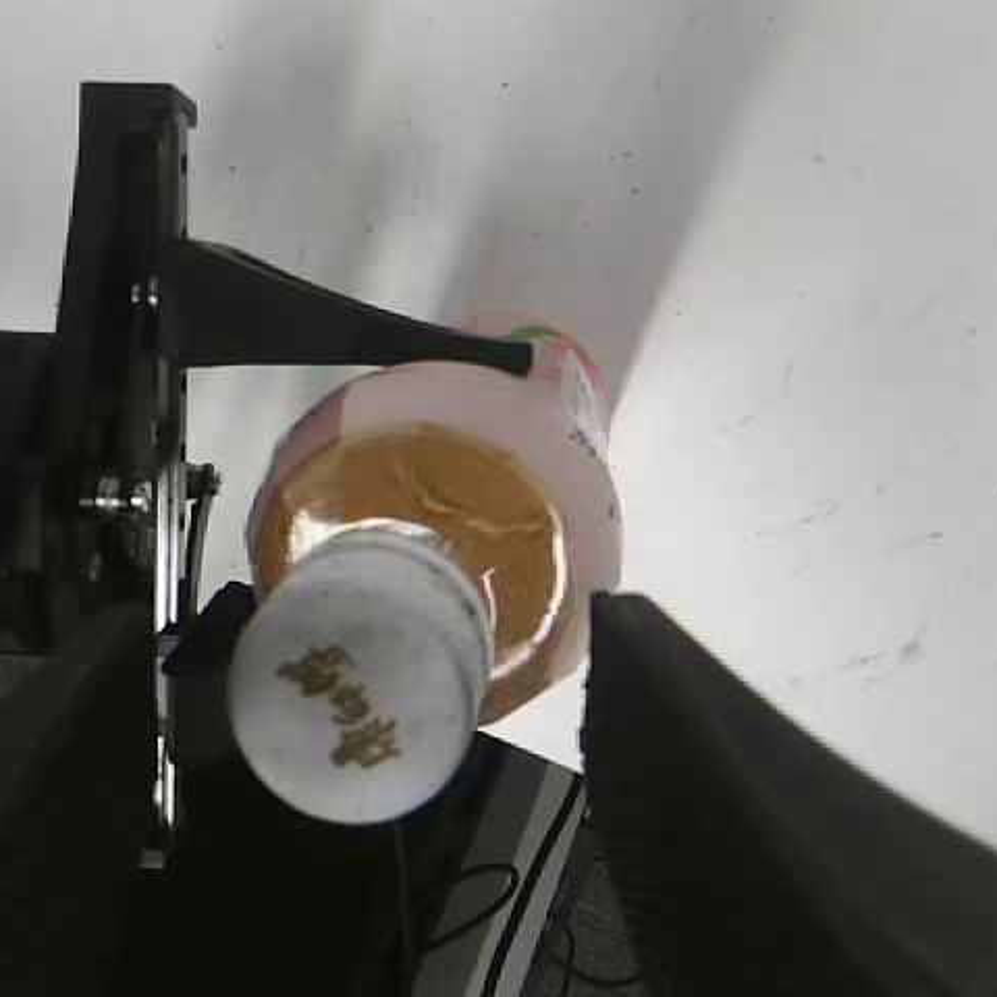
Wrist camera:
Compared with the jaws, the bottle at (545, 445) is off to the right.
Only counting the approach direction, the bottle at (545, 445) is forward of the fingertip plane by 0.043 m.
